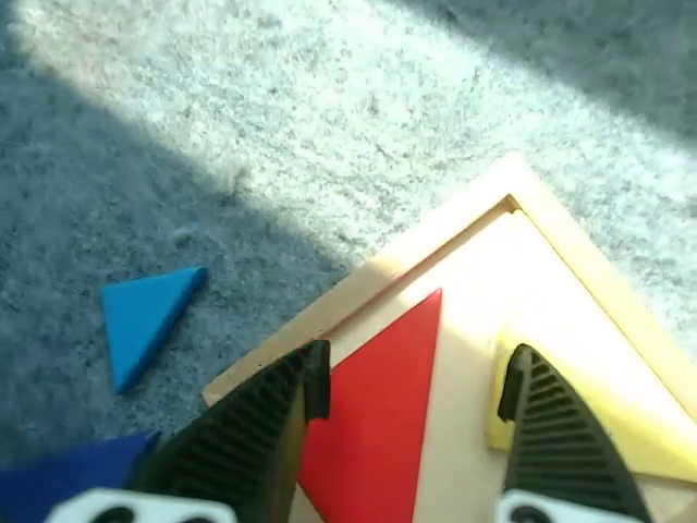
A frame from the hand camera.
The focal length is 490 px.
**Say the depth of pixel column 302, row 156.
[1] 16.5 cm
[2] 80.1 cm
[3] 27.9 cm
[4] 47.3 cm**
[1]

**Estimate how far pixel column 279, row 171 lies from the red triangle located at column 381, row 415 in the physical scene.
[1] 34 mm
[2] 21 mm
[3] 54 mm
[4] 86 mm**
[4]

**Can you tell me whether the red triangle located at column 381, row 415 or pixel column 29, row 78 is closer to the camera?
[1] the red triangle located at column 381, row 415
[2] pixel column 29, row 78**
[1]

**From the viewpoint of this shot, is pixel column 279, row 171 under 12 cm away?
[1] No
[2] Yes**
[1]

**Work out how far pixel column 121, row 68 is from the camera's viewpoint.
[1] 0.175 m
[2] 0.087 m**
[1]

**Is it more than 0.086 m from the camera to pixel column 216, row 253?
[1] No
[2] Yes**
[2]

